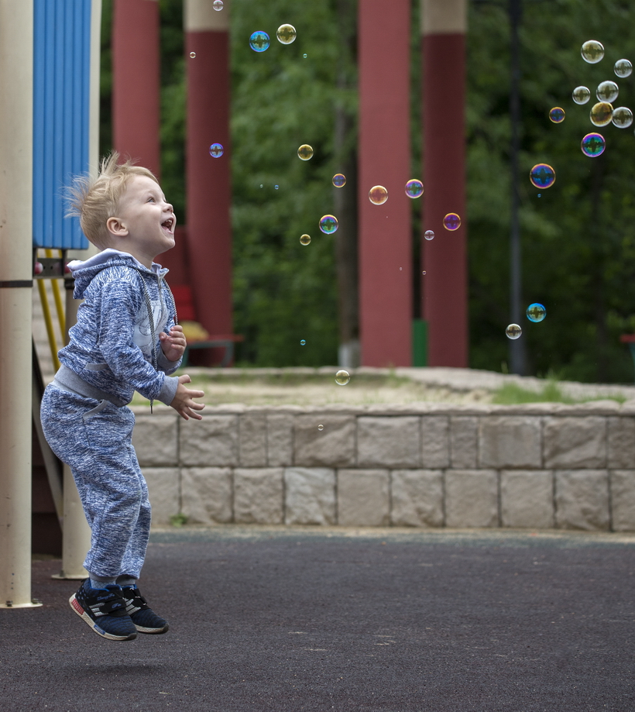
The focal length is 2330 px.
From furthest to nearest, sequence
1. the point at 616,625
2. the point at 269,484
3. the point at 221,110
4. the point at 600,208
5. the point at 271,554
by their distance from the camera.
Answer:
the point at 600,208
the point at 221,110
the point at 269,484
the point at 271,554
the point at 616,625

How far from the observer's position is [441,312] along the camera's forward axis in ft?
109

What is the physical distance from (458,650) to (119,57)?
25.0 m

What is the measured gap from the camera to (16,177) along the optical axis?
9892 mm

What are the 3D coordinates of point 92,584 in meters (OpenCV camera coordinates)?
(-0.74, 0.75, 7.66)

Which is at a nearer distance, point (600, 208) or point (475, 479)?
point (475, 479)

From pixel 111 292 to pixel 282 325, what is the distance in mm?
42073

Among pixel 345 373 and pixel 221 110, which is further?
pixel 221 110

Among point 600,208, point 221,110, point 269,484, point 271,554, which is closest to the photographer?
point 271,554

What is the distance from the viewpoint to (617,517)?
47.7 feet

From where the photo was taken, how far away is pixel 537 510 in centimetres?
1466

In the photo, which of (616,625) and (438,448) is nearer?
(616,625)

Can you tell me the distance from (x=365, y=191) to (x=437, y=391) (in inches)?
257

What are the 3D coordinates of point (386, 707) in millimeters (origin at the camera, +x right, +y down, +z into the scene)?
(207, 1052, 6970)

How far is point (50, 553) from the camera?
12.7 metres

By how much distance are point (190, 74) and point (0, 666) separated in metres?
27.4

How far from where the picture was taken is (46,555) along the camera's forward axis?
12.7m

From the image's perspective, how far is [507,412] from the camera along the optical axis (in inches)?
580

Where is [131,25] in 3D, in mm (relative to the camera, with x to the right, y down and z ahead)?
(-2607, -4619, 32595)

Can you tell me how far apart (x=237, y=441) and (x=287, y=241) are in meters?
41.4

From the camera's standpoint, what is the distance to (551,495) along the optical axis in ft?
48.0

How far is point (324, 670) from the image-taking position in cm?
780

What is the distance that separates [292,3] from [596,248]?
26.3 feet
